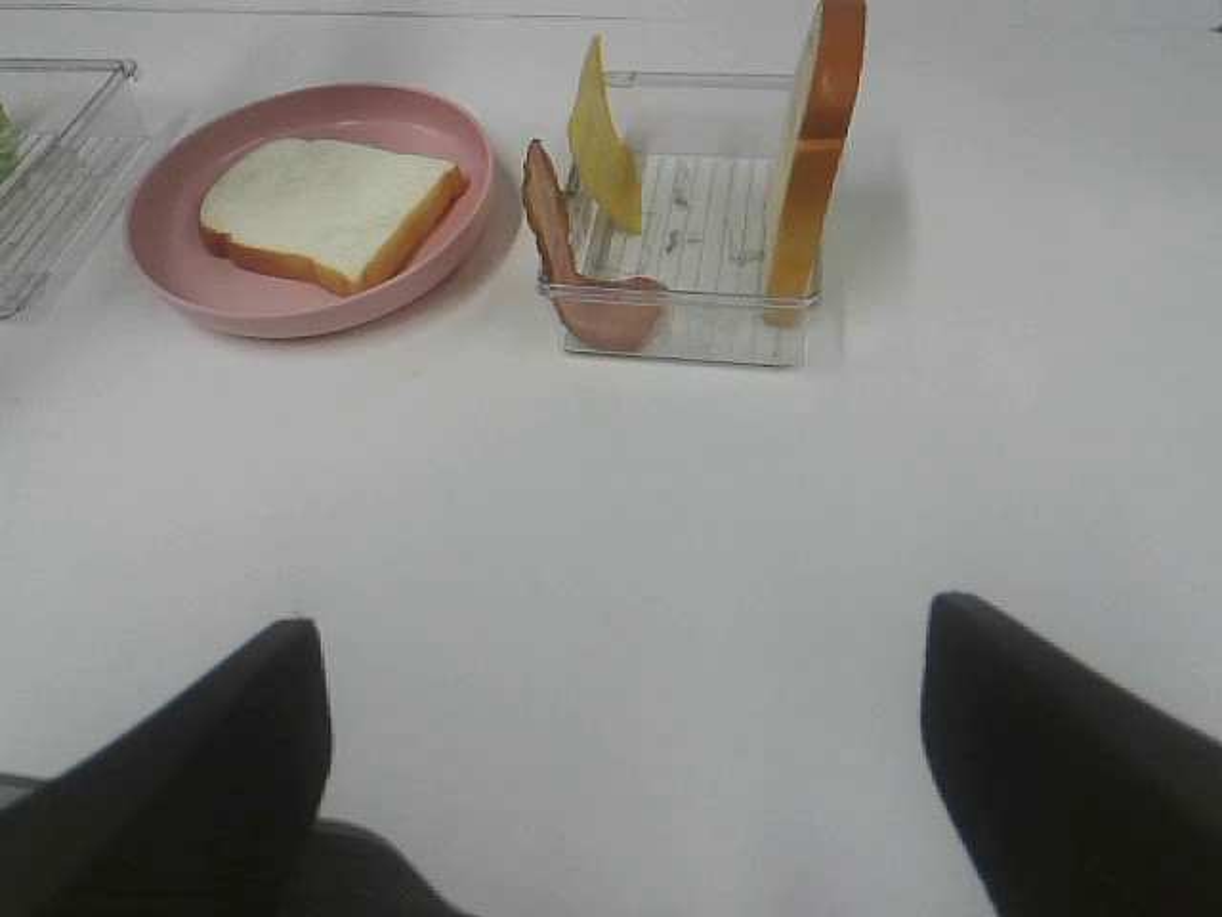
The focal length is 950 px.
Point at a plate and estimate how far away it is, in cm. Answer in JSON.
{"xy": [401, 119], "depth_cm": 60.0}
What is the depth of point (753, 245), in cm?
53.1
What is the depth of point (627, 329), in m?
0.47
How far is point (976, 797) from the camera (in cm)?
10.7
